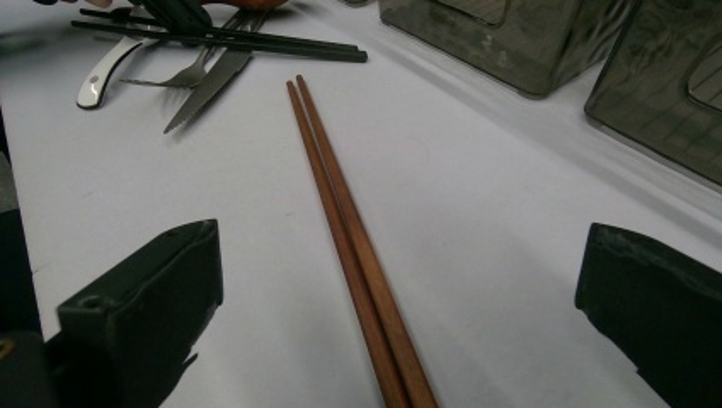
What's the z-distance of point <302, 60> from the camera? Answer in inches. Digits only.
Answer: 10.4
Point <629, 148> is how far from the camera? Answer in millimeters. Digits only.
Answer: 184
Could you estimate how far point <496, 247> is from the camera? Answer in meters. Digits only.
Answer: 0.155
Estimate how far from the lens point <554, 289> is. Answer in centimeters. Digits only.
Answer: 14.1
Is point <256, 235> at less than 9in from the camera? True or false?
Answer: true
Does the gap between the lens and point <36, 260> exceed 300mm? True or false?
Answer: false
